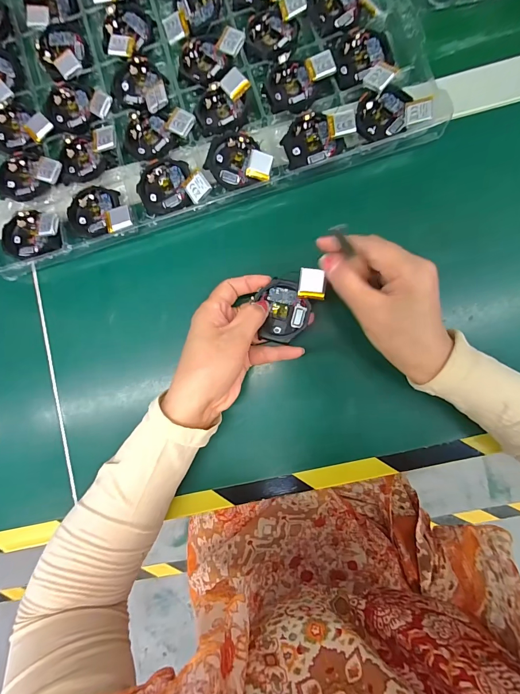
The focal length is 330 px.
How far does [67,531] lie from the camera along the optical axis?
25.3 cm

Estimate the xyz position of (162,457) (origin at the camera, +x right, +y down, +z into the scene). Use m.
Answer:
(-0.074, 0.083, 0.246)

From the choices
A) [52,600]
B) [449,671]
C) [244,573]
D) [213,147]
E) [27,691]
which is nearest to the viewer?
[449,671]

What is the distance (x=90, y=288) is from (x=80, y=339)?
5.2cm

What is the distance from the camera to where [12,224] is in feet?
1.039

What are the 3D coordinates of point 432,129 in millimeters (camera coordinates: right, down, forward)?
(154, -193, 291)

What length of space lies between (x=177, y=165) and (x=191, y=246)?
7.4 cm

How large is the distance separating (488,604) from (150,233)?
397mm

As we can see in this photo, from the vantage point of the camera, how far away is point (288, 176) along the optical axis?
0.300 m

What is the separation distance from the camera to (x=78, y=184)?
1.041 ft

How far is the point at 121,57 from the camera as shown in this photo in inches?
12.66

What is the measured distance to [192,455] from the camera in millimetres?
269

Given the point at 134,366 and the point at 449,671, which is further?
the point at 134,366

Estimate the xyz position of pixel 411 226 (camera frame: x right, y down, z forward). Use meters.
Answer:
(0.143, -0.113, 0.307)

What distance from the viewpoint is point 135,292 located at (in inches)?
12.49

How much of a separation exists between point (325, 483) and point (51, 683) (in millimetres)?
226

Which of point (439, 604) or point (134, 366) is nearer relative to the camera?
point (439, 604)

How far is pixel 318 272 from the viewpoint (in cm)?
25.7

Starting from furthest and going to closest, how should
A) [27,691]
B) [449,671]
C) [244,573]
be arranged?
1. [244,573]
2. [27,691]
3. [449,671]

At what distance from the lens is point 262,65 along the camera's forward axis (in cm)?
30.7

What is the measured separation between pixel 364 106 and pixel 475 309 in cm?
20.9

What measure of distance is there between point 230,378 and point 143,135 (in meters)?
0.255

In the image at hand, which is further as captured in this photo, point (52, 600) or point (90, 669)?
point (52, 600)
